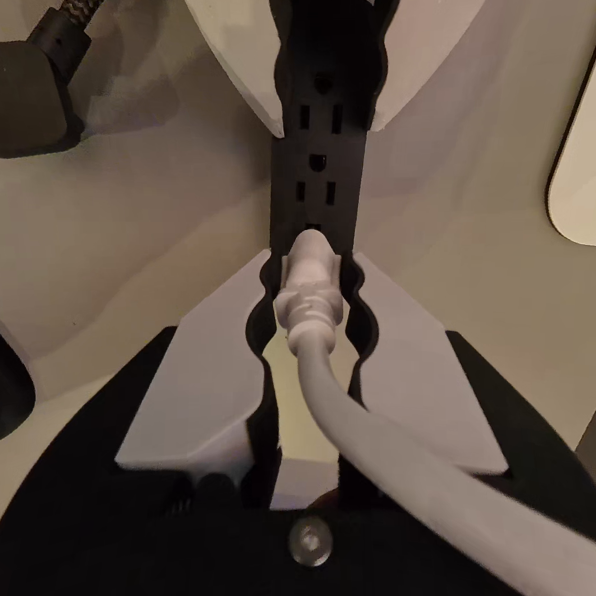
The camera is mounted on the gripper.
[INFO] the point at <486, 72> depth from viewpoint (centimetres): 15.4
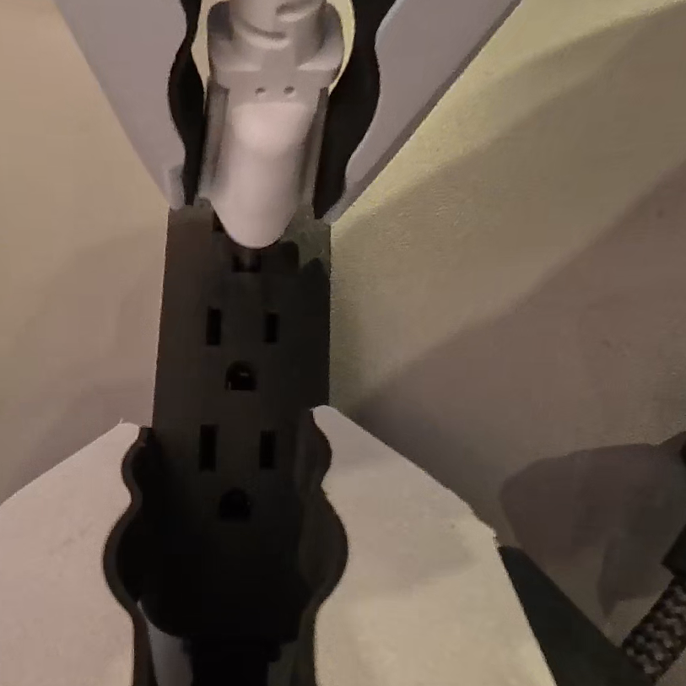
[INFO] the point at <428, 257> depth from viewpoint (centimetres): 19.5
